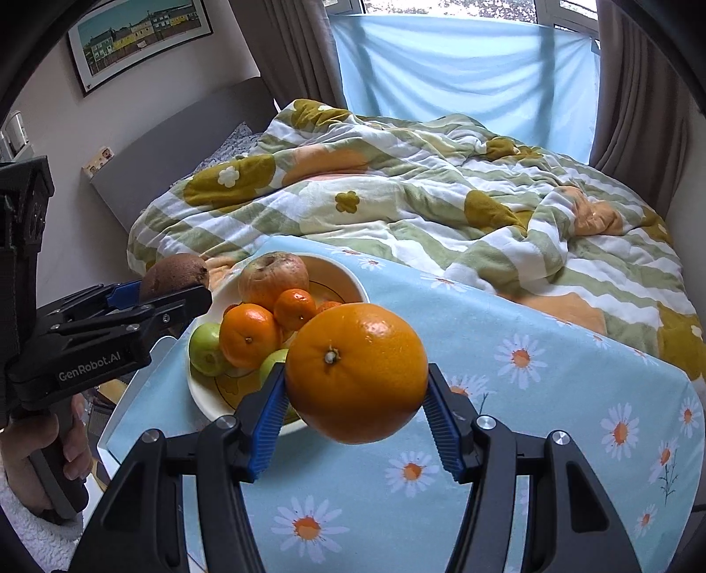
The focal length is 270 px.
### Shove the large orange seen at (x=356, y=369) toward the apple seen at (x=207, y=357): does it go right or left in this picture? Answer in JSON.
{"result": "left"}

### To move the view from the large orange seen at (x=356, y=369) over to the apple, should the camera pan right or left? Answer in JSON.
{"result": "left"}

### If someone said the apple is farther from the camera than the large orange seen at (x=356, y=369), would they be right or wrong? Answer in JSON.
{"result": "right"}

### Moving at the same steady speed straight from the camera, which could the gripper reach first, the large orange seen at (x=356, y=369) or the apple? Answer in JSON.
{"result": "the large orange"}

